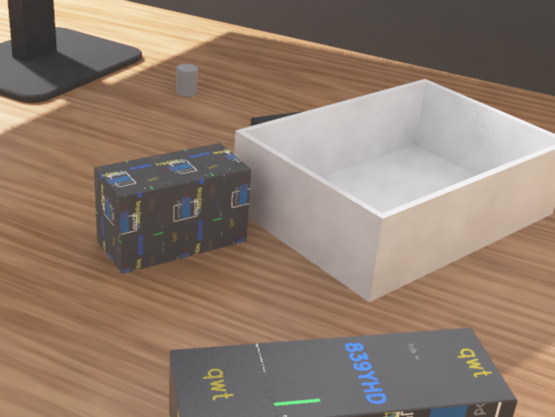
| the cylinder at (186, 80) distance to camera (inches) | 40 |
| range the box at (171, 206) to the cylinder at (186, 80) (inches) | 14 |
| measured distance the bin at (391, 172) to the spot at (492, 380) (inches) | 16 |
